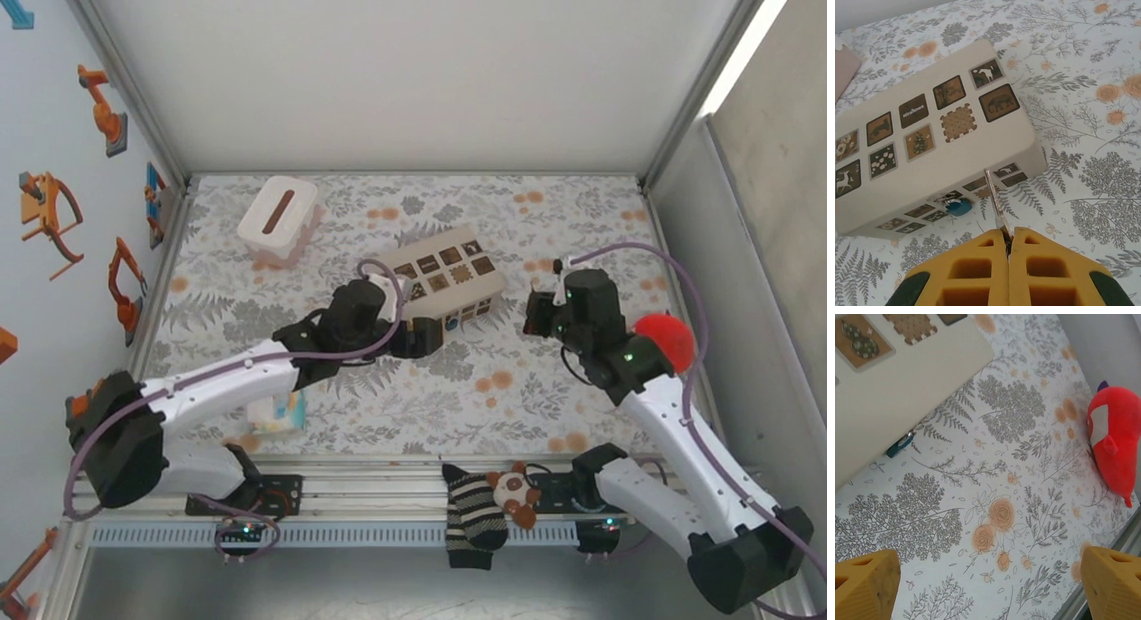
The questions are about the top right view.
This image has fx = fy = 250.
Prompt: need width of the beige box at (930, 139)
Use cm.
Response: The real-world width of the beige box at (930, 139) is close to 24cm.

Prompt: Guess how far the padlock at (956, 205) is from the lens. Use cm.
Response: Looking through the camera, the padlock at (956, 205) is about 30cm away.

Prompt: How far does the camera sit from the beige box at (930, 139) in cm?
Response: The camera is separated from the beige box at (930, 139) by 29cm.

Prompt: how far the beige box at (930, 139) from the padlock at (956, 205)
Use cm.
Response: Between the beige box at (930, 139) and the padlock at (956, 205), the distance is 8cm.

